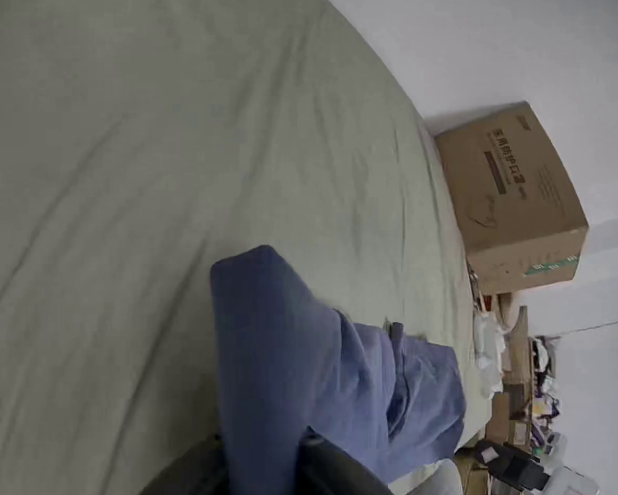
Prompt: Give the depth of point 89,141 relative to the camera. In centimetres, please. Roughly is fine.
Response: 13

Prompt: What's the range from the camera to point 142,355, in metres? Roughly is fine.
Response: 0.12

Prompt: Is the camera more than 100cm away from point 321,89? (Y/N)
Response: N

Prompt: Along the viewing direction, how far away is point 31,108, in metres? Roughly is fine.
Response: 0.10

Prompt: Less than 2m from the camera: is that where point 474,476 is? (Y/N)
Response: Y

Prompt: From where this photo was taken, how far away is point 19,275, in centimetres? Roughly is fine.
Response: 9

